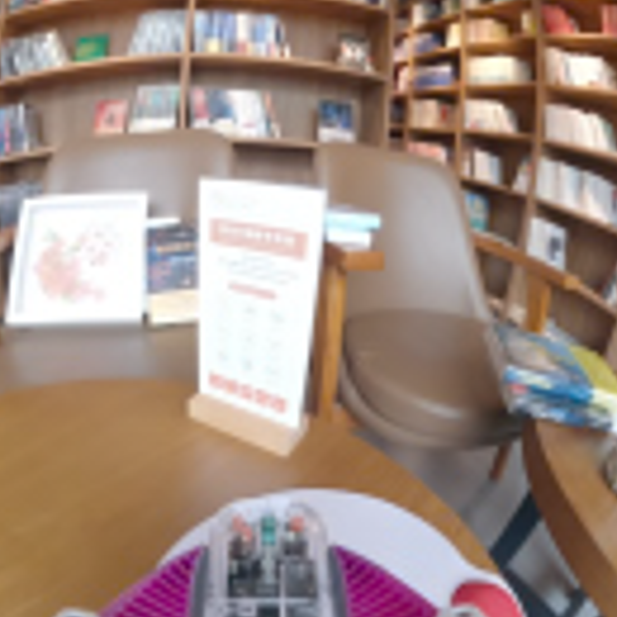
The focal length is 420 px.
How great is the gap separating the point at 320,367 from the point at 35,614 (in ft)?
2.071

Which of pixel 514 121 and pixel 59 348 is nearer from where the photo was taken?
pixel 59 348

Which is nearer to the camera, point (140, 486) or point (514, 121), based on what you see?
point (140, 486)

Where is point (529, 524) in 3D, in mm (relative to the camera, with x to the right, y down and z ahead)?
(423, 370, 612)

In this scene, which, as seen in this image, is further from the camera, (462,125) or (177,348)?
(462,125)

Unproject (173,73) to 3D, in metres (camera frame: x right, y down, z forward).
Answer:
(-0.597, -1.171, 1.685)

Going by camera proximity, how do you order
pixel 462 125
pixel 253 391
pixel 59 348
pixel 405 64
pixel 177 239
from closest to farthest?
pixel 253 391 → pixel 59 348 → pixel 177 239 → pixel 462 125 → pixel 405 64

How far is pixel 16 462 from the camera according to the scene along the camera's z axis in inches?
10.92

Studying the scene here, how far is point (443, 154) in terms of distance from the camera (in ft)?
10.247

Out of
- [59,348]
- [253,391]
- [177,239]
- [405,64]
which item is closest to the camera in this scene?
[253,391]

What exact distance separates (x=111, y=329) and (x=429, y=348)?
0.641 metres

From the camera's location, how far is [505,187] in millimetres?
2392

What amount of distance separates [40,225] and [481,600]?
0.955 meters

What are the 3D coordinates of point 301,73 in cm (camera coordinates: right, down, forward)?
(-0.6, -115.0, 176.7)

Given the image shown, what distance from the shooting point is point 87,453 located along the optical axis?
1.009 feet

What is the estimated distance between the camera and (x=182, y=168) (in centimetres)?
88.9

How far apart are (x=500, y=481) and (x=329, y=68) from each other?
69.27 inches

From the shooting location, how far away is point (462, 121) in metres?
2.687

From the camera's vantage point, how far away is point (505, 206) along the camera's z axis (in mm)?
2675

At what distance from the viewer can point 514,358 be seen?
0.497 m

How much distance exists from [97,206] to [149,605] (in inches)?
34.04

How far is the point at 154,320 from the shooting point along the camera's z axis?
0.789 meters

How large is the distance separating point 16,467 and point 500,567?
2.768 feet
